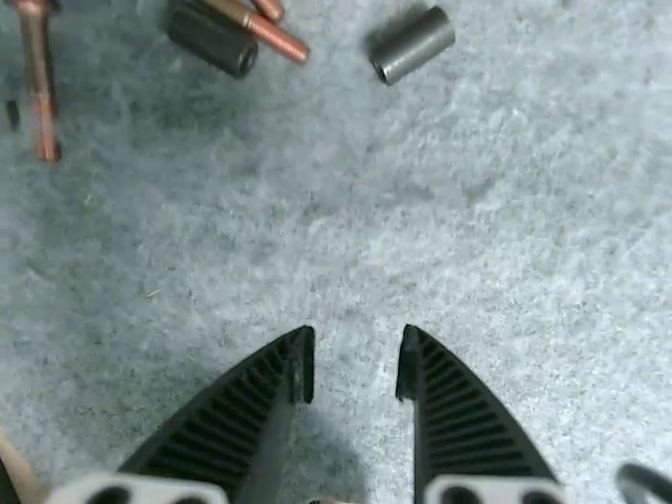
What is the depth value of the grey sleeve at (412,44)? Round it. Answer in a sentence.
From where the picture was taken, the grey sleeve at (412,44) is about 20 cm away.

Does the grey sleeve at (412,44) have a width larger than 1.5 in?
no

